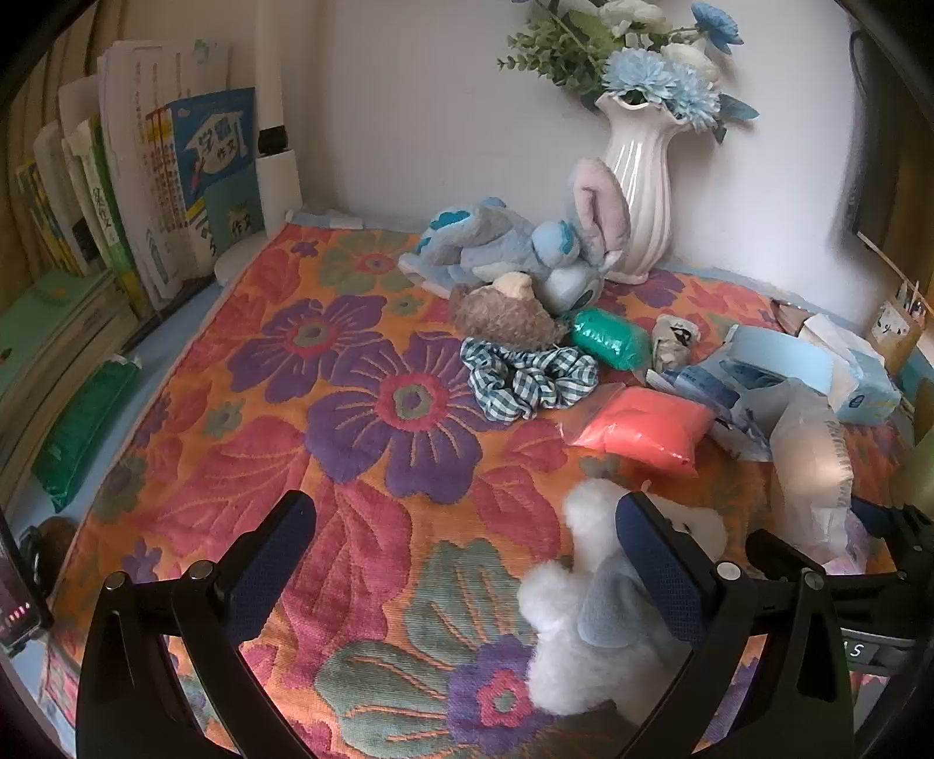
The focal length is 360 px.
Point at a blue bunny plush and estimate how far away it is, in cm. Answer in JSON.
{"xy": [468, 246], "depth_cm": 16.7}
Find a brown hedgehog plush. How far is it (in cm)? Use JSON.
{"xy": [504, 314], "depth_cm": 17.5}
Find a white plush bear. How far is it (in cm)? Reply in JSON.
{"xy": [572, 675], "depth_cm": 7.7}
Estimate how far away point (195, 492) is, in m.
0.135
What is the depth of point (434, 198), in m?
0.376
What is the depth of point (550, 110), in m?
0.289
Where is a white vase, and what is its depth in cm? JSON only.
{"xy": [643, 130], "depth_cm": 20.7}
